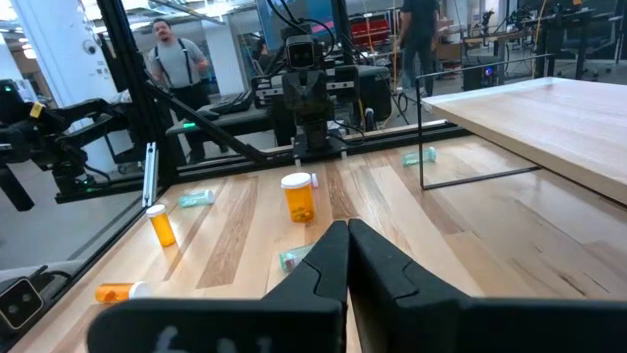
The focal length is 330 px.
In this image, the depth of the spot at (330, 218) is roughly 50.0 cm.
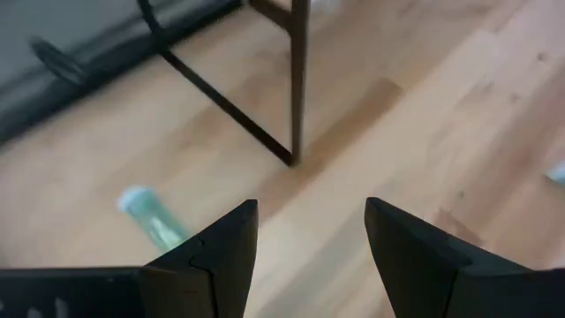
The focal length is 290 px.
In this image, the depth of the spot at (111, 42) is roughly 31.8 cm.
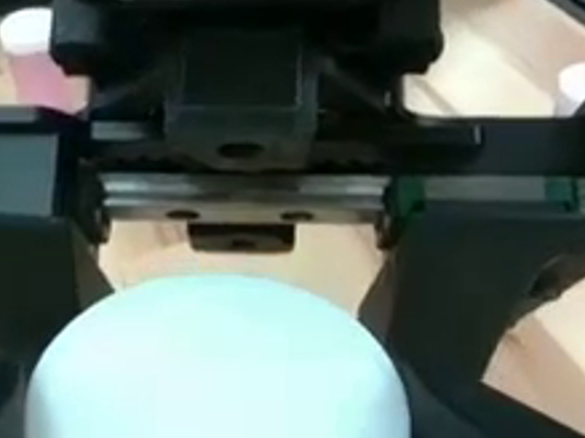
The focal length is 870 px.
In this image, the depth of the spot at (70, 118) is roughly 13.7 cm.
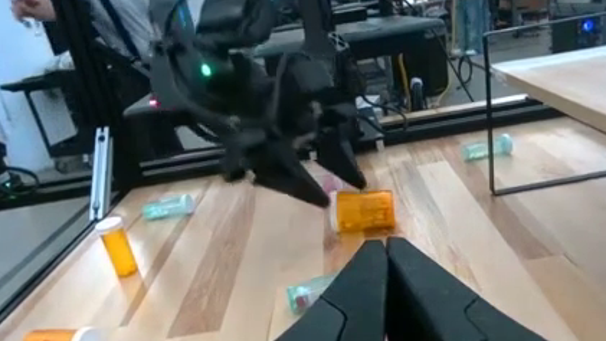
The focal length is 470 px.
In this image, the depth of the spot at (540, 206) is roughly 47.8 cm.
